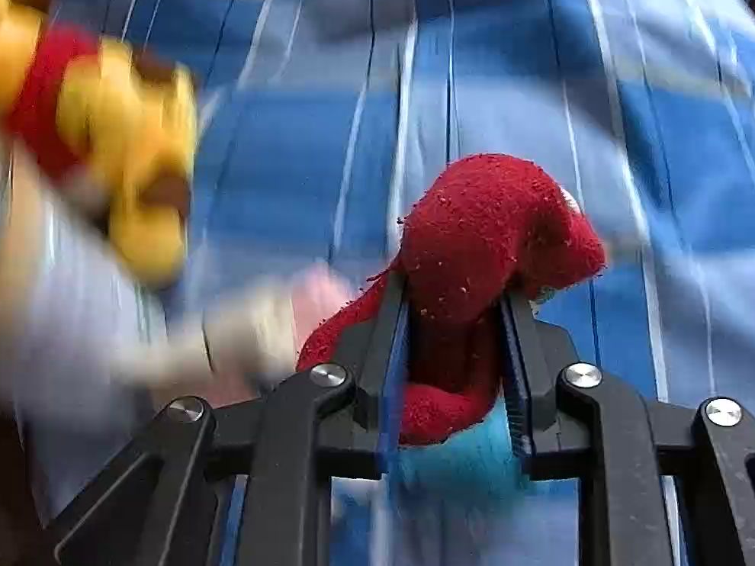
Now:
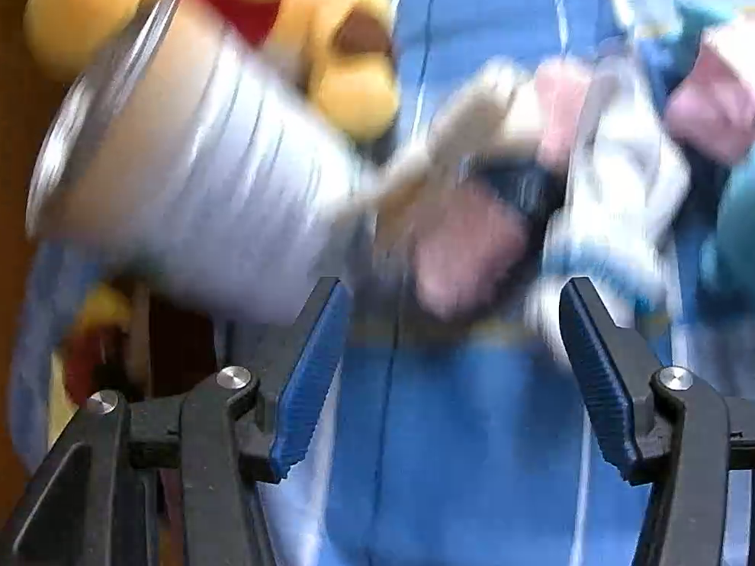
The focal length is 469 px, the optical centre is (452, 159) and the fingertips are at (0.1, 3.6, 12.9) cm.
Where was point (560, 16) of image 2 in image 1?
[340, 202]
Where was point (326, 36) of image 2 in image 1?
[132, 183]
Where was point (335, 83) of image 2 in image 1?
[133, 231]
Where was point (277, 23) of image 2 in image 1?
[91, 162]
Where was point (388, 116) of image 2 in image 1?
[176, 269]
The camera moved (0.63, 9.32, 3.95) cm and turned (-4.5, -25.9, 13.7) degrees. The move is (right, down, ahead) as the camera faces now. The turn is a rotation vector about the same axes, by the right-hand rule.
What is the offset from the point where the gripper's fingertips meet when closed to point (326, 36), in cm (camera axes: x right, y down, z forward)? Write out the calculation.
Same point in image 1: (132, 183)
Lens distortion: too large to triangulate
Depth ~ 24.3 cm
Right of the camera ~ -6.9 cm
Down from the camera ~ -6.7 cm
Offset = (right, down, depth) - fingertips = (-6.9, -6.7, 24.3) - (0.1, 3.6, 12.9) = (-7.0, -10.3, 11.4) cm
Would closing now pinch that exact spot? no
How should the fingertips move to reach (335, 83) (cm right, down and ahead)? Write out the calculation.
Same point in image 1: (133, 231)
Lens distortion: too large to triangulate
Depth ~ 24.3 cm
Right of the camera ~ -6.3 cm
Down from the camera ~ -4.1 cm
Offset = (right, down, depth) - fingertips = (-6.3, -4.1, 24.3) - (0.1, 3.6, 12.9) = (-6.4, -7.7, 11.4) cm
Would closing now pinch that exact spot? no
